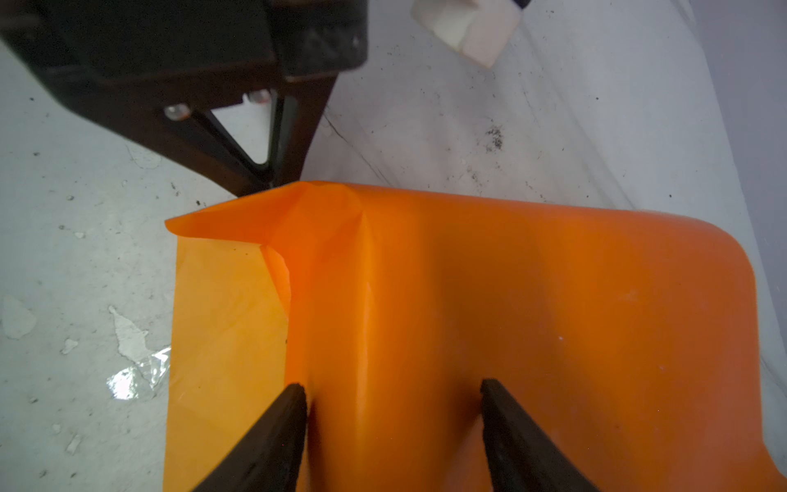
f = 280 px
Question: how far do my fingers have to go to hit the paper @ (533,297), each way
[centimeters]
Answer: 5.6 to the right, 2.1 up, 2.2 forward

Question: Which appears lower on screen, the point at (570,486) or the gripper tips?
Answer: the point at (570,486)

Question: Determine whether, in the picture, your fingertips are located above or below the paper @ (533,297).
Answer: below

